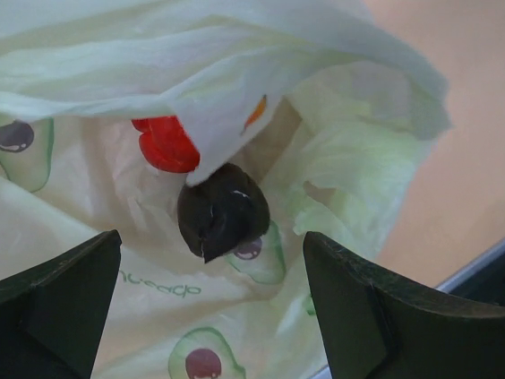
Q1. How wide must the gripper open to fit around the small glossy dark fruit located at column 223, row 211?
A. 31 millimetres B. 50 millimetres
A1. B.

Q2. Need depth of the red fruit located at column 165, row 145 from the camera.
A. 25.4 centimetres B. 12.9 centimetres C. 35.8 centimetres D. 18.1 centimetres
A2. D.

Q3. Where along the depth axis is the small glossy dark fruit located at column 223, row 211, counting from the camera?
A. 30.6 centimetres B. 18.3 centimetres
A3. B.

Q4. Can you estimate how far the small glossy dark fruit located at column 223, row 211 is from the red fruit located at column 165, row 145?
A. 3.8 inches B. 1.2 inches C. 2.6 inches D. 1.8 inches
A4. D.

